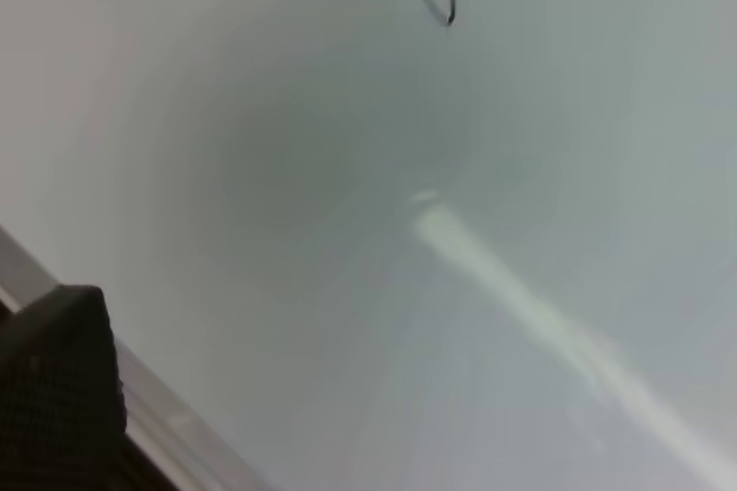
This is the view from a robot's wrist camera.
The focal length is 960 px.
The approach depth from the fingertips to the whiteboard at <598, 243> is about 29.7 centimetres.
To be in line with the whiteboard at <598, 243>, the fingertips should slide 5.4 centimetres to the right.
